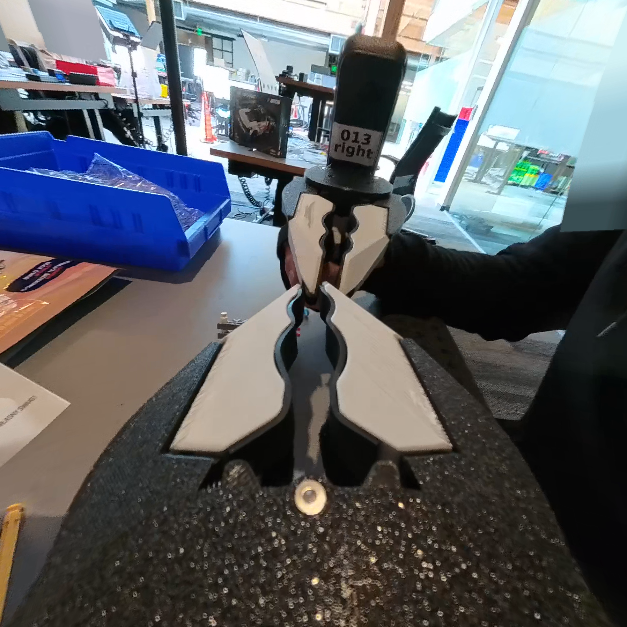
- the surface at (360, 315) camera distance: 10.8 cm
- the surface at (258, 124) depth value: 152.4 cm
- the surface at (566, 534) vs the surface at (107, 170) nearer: the surface at (566, 534)
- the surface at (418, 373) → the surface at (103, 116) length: 346.4 cm
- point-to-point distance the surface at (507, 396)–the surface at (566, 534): 130.9 cm
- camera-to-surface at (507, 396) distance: 129.5 cm
